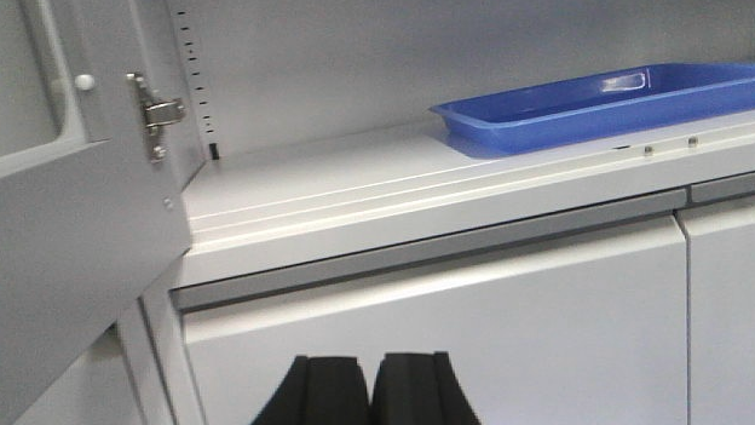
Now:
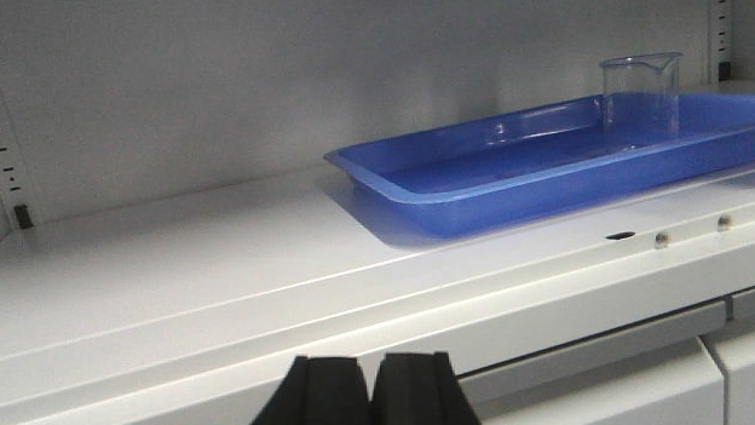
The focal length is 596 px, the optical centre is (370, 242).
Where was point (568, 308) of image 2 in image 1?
[579, 184]
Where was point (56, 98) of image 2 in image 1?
[240, 67]
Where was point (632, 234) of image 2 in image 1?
[628, 146]
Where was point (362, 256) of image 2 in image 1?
[450, 164]
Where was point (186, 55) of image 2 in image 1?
[330, 35]
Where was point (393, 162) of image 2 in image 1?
[480, 115]
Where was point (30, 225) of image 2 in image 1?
[218, 157]
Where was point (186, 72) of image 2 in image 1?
[329, 48]
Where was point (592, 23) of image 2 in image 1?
[652, 8]
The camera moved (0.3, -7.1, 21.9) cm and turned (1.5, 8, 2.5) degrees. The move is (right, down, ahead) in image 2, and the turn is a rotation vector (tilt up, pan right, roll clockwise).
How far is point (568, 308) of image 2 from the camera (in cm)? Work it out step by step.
Match in image 1: (579, 184)
Lens distortion: small
Corrected for the turn = (579, 184) rotated by (-1.5, -8, -2.5) degrees = (487, 195)
Parallax in y = 195 - 308 = -113 px
Pixels from centre = 195 - 242 = -47 px
Depth = (focal length × move down - pixels from centre × move ahead) / parallax = (596 × (-7.1) - (-47) × 21.9) / (-113) = (-4231.6 - (-1029.3)) / (-113) = -3202.3 / (-113) = 28.3 cm
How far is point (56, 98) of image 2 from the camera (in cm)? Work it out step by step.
Match in image 1: (240, 67)
Lens distortion: small
Corrected for the turn = (240, 67) rotated by (-1.5, -8, -2.5) degrees = (143, 85)
Parallax in x = 143 - 56 = 87 px
Pixels from centre = 143 - 370 = -227 px
Depth = (focal length × move right - pixels from centre × move ahead) / parallax = (596 × 0.3 - (-227) × 21.9) / 87 = (178.8 - (-4971.3)) / 87 = 5150.1 / 87 = 59.2 cm
